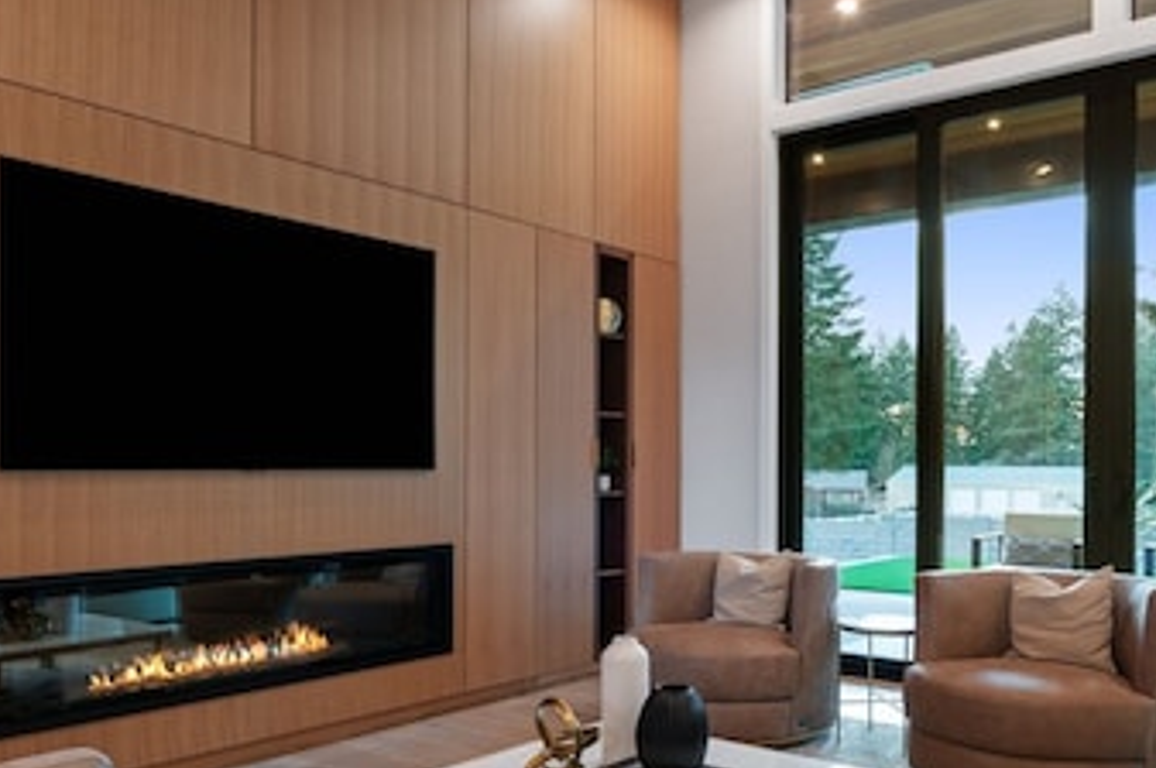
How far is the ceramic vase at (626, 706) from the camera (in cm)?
272.5
